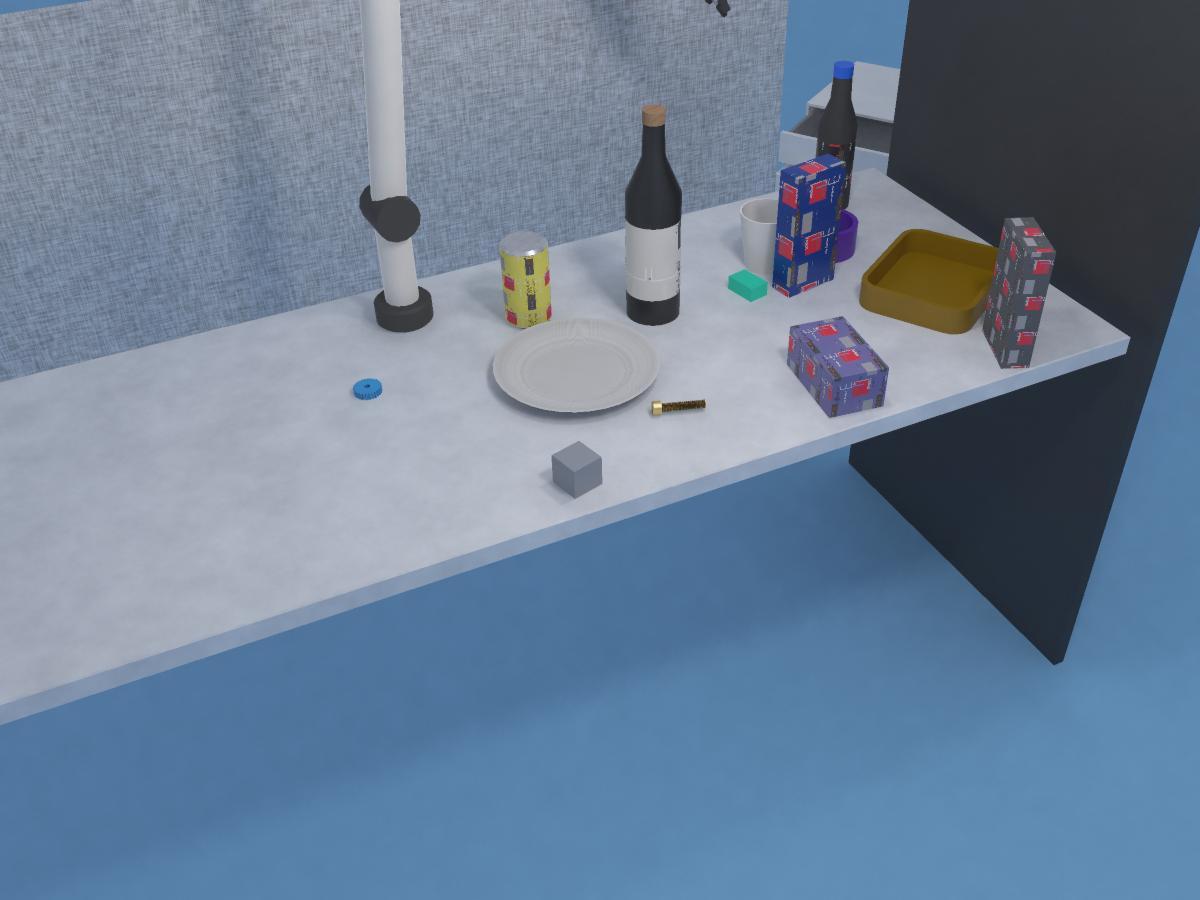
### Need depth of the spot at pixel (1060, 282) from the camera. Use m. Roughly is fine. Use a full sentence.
The picture puts the spot at pixel (1060, 282) at a depth of 1.8 metres.

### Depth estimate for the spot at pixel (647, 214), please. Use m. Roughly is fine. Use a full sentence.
The spot at pixel (647, 214) appears at a camera distance of 1.6 metres.

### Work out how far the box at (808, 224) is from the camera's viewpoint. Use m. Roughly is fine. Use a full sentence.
Along the camera's viewing axis, the box at (808, 224) is 1.7 metres out.

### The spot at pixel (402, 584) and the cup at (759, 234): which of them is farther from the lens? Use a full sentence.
As for the spot at pixel (402, 584) and the cup at (759, 234), the farther away is the cup at (759, 234).

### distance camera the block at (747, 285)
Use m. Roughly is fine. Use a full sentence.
The camera depth at the block at (747, 285) is 1.7 metres.

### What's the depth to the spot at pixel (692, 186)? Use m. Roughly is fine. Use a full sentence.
From the viewpoint of this photo, the spot at pixel (692, 186) is 2.3 metres away.

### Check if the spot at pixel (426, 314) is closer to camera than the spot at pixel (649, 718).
Yes.

